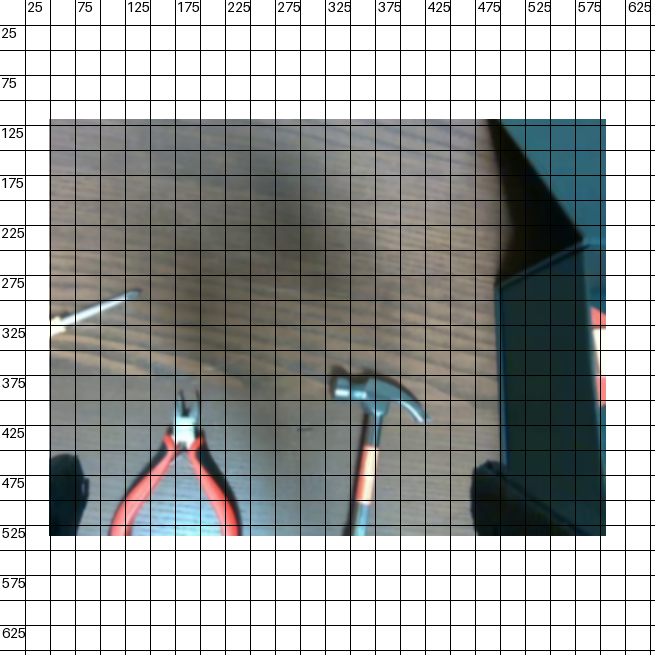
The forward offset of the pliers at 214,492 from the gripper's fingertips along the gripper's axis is 4.2 inches.
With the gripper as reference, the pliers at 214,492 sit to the left.
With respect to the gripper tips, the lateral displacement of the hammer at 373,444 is 2.4 inches to the right.
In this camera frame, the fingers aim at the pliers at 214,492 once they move down.
